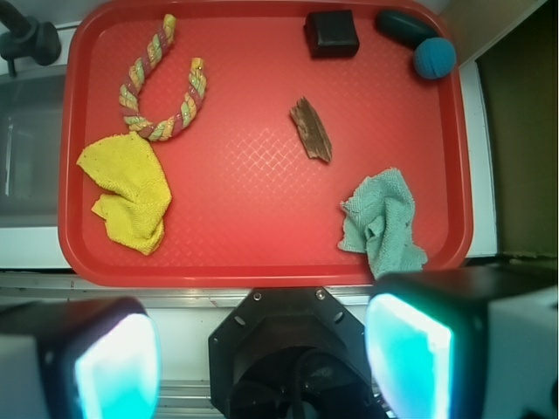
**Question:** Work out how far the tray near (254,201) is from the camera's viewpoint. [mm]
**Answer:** It's roughly 284 mm from the lens.

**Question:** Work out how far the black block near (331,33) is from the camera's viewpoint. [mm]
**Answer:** It's roughly 278 mm from the lens.

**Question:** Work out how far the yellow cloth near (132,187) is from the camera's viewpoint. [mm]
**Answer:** It's roughly 269 mm from the lens.

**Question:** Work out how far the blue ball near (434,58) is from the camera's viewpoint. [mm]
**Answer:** It's roughly 273 mm from the lens.

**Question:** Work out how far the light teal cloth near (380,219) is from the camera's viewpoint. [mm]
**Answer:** It's roughly 277 mm from the lens.

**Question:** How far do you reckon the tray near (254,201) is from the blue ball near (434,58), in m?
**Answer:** Around 0.230 m, point to point.

